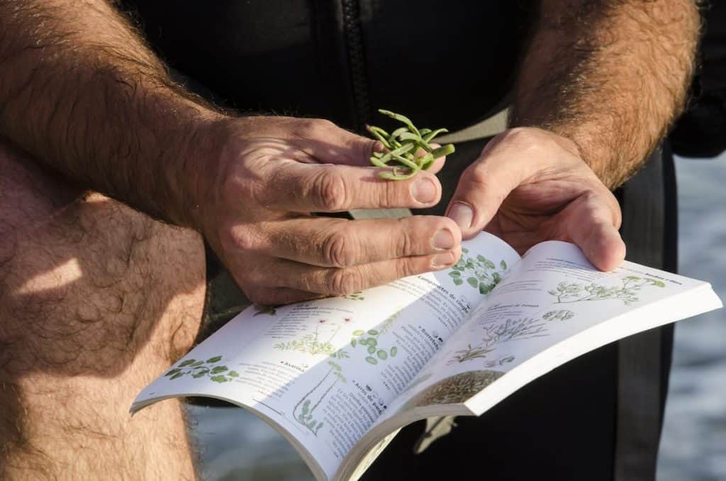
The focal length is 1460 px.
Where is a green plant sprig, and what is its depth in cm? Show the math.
Pixel: (405, 148)
Endpoints: (373, 152), (455, 149)
Span in pixels = √((455 - 373)² + (152 - 149)²) = 82 px
Actual span ≈ 3.6 cm
Depth = focal length · actual span / span in pixels = 1460 · 3.6 / 82 = 64.1 cm
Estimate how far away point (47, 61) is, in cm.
75.6
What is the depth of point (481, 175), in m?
0.692
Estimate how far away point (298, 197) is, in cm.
62.9
